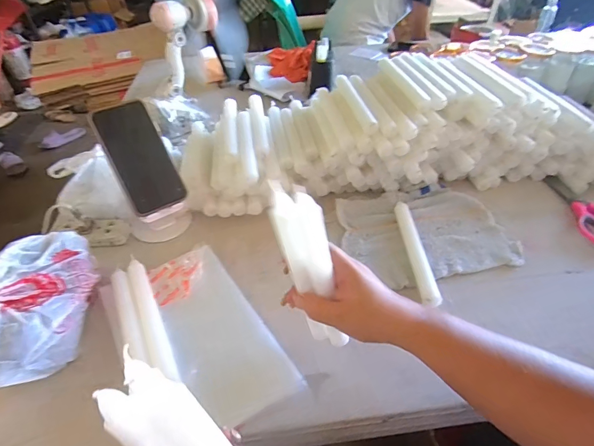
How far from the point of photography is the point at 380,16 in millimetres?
1583

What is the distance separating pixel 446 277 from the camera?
511 mm

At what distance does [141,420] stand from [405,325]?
8.57 inches

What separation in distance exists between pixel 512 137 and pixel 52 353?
27.56 inches

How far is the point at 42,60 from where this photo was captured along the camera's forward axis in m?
1.646

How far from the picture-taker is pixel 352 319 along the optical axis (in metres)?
0.341

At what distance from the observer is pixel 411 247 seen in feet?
1.757

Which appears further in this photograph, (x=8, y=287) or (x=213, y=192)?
(x=213, y=192)

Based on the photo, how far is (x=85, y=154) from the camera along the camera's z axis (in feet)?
2.221

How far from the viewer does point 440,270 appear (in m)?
0.517

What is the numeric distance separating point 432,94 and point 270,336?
0.409 metres

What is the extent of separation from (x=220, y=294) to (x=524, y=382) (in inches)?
13.49

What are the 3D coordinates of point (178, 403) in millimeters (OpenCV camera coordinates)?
(-77, 118, 245)

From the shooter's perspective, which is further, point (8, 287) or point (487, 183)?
point (487, 183)

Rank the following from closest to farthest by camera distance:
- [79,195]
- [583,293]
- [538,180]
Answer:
[583,293] → [79,195] → [538,180]

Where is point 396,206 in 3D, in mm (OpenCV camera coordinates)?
(161, -26, 608)

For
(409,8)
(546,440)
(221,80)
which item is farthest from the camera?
(409,8)

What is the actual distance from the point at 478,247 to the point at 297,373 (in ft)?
1.058

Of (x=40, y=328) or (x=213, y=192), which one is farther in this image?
(x=213, y=192)

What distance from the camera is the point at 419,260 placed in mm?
517

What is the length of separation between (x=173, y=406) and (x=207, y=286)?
0.862ft

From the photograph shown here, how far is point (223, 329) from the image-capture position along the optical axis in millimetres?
452

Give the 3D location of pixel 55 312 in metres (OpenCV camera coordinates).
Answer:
(-0.268, 0.100, 0.416)
